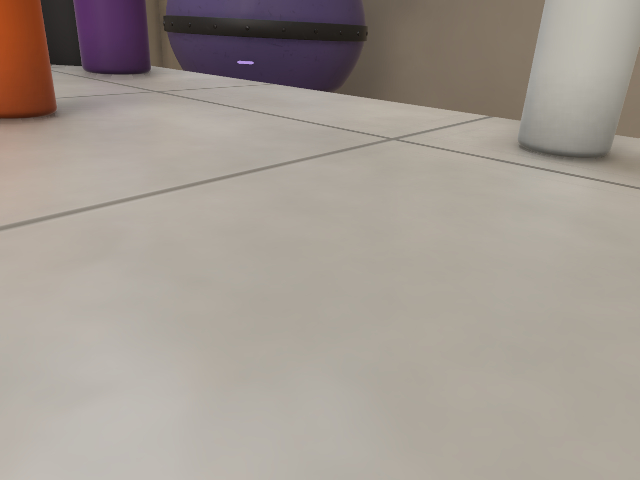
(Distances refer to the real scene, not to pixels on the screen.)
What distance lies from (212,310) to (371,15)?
1.461 m

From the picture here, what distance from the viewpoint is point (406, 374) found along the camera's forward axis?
8.2cm

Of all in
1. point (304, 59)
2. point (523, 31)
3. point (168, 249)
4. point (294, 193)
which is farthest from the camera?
point (523, 31)

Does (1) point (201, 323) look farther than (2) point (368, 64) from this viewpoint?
No

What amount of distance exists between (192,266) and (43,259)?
3.4 cm

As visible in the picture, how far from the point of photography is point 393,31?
53.83 inches

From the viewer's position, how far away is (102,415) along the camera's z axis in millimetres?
71

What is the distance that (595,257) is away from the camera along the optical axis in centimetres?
13.1

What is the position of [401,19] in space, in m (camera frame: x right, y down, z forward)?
(0.220, -0.595, 1.343)

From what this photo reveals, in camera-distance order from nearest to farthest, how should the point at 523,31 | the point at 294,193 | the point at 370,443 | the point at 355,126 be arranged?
the point at 370,443
the point at 294,193
the point at 355,126
the point at 523,31

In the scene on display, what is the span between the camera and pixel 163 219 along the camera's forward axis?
0.463ft

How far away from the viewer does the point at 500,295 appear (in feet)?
0.358

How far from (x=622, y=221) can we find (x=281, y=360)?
0.129 meters

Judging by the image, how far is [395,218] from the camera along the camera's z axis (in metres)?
0.151

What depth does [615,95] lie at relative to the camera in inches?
8.93

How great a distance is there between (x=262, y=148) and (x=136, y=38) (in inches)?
13.29

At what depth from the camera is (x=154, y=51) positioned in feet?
6.723

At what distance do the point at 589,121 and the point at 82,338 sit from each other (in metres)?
0.230

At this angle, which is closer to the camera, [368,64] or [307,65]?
[307,65]

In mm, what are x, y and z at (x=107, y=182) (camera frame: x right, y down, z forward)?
(-73, -20, 170)

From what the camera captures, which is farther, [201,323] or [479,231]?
[479,231]

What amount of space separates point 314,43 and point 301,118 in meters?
0.690

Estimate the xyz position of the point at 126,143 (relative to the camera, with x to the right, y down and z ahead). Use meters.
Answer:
(-0.087, -0.044, 0.225)
